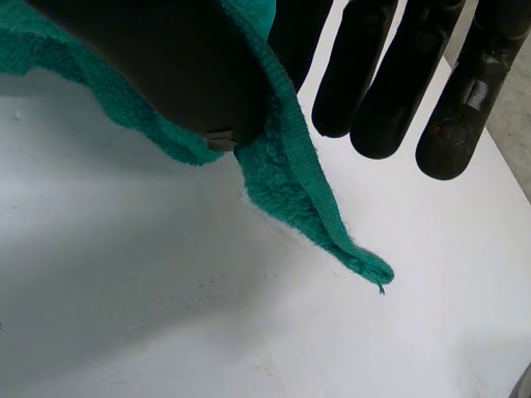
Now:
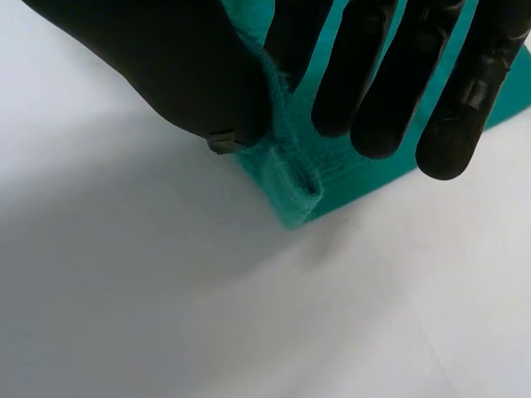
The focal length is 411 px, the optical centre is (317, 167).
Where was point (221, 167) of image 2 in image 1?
[133, 316]
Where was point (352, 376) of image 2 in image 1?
out of view
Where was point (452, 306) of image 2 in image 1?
out of view
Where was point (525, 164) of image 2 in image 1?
[436, 294]
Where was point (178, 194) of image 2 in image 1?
[81, 350]
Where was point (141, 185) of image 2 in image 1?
[40, 342]
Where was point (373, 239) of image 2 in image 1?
[283, 388]
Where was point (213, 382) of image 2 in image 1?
out of view
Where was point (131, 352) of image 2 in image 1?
out of view
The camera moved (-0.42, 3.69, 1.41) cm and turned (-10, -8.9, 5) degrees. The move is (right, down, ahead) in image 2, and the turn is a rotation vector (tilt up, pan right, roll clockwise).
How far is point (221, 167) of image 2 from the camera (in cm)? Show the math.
Match in image 1: (133, 316)
Lens distortion: small
Corrected for the turn = (133, 316) rotated by (10, 8.9, -5) degrees = (221, 245)
Parallax in y = 245 - 167 = 78 px
Pixels from centre = 245 - 167 = 78 px
Depth = (focal length · move down - pixels from centre · move ahead) / parallax = (411 · 3.69 - 78 · 1.41) / 78 = (1516.59 - 109.98) / 78 = 1406.61 / 78 = 18.0 cm
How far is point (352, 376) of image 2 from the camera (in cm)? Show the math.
Match in image 1: out of view, so can't triangulate
Estimated depth ≈ 17.1 cm
